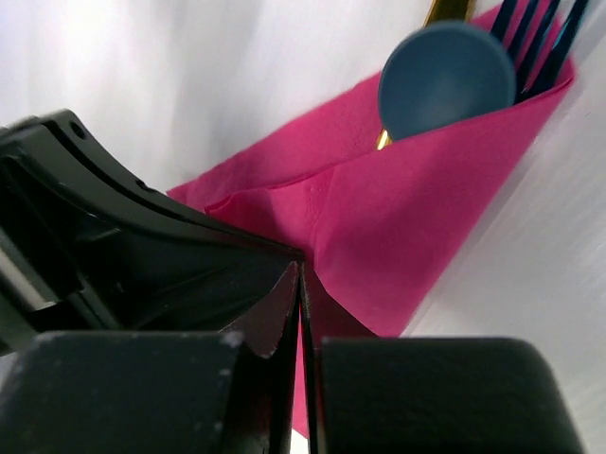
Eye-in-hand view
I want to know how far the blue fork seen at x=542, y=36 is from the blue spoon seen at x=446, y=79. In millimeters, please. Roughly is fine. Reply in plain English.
From the blue fork seen at x=542, y=36 to the blue spoon seen at x=446, y=79 it is 29 mm.
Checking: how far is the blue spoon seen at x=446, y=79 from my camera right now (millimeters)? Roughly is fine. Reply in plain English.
The estimated depth of the blue spoon seen at x=446, y=79 from the camera is 113 mm.
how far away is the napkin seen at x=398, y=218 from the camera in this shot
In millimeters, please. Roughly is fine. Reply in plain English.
The napkin seen at x=398, y=218 is at a depth of 141 mm.
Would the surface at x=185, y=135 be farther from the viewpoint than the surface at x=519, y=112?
yep
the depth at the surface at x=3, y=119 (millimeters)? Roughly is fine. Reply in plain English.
The depth of the surface at x=3, y=119 is 379 mm.
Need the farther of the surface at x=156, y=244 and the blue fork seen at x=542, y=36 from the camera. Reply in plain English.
Depth comparison of the surface at x=156, y=244 and the blue fork seen at x=542, y=36: the farther is the surface at x=156, y=244.
